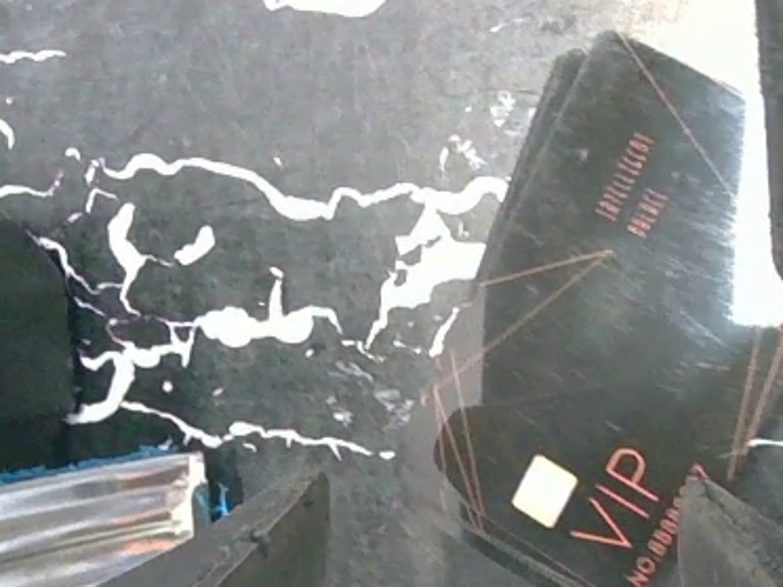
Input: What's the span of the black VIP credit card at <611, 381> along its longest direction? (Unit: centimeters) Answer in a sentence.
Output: From one end to the other, the black VIP credit card at <611, 381> is roughly 9.4 centimeters.
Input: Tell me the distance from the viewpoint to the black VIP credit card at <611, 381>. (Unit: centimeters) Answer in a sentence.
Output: The black VIP credit card at <611, 381> has a depth from the camera of 16.1 centimeters.
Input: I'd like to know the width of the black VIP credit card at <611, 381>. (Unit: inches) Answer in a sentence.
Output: The black VIP credit card at <611, 381> is roughly 2.3 inches across.
